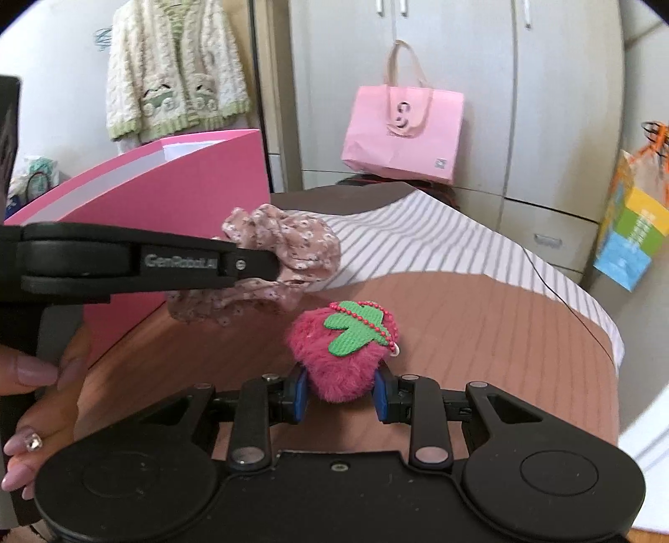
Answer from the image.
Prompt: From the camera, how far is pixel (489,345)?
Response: 7.6 inches or so.

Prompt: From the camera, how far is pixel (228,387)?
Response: 6.9 inches or so.

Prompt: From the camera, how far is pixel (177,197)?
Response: 8.7 inches or so.

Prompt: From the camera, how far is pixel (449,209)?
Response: 15.5 inches or so.

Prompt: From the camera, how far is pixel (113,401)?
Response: 6.3 inches or so.

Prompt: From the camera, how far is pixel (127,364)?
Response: 7.3 inches or so.

